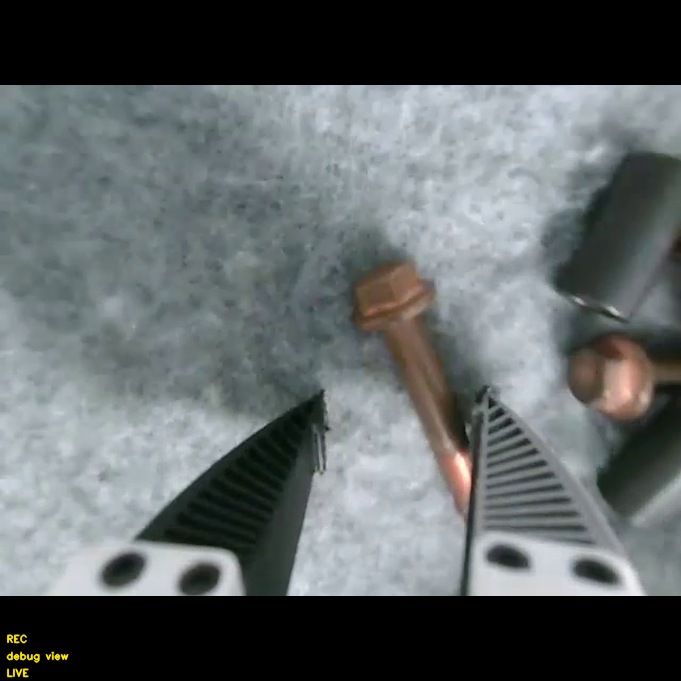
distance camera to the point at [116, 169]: 10.7 centimetres.
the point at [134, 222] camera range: 10.9 centimetres.
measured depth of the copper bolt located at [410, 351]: 11.3 centimetres.
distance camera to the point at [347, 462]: 12.4 centimetres.
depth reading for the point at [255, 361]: 11.7 centimetres.
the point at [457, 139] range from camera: 11.0 centimetres.
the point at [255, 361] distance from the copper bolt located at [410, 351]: 3.7 centimetres.
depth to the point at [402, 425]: 12.2 centimetres.
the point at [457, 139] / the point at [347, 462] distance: 8.2 centimetres.
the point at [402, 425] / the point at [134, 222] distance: 8.0 centimetres.
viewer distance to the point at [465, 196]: 11.2 centimetres.
